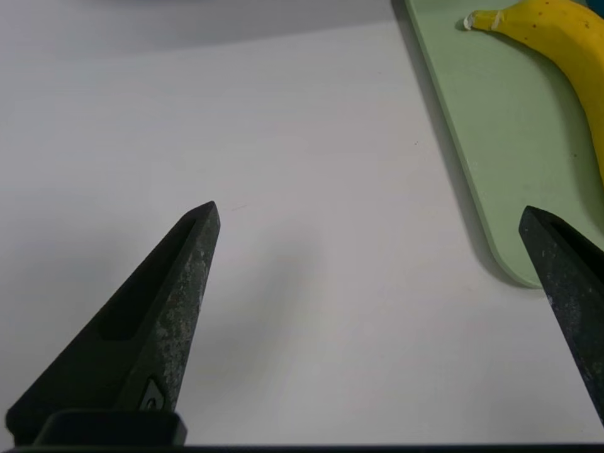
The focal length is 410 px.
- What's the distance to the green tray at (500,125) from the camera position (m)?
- around 0.275 m
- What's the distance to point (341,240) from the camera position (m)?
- around 0.251 m
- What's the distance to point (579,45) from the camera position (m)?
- around 0.261 m
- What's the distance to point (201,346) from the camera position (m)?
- around 0.233 m
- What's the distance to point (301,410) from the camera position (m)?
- around 0.221 m
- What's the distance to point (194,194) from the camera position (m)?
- around 0.262 m
